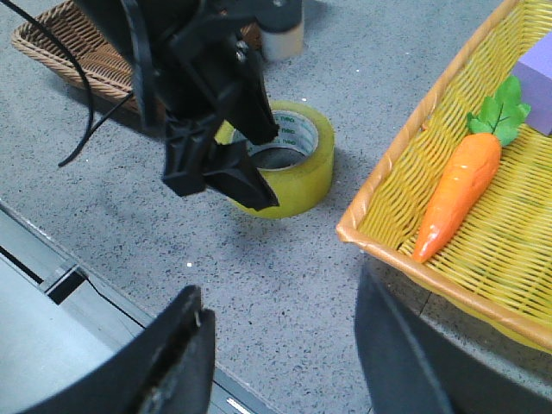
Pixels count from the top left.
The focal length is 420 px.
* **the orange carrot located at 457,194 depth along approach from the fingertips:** 23 cm
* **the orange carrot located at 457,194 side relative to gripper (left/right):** right
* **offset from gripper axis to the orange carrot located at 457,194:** right by 14 cm, then down by 5 cm
